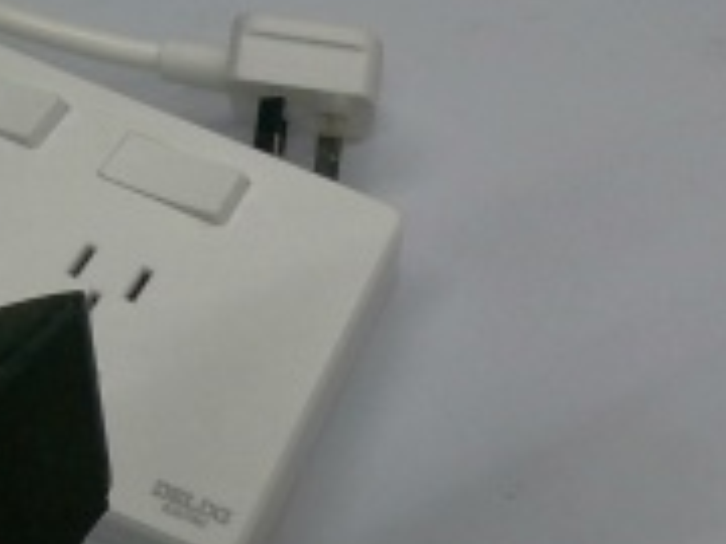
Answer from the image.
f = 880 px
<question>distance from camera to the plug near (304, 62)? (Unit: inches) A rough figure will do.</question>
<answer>8</answer>
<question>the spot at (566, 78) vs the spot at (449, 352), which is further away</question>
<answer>spot at (566, 78)</answer>
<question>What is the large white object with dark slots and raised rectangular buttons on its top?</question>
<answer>It is a power strip.</answer>
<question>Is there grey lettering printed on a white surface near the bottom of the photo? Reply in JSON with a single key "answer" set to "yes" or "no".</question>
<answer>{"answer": "yes"}</answer>
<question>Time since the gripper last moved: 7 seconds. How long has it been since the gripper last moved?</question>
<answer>7 seconds</answer>
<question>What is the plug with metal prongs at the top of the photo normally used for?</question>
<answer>It is used to connect an electrical cord to a power outlet.</answer>
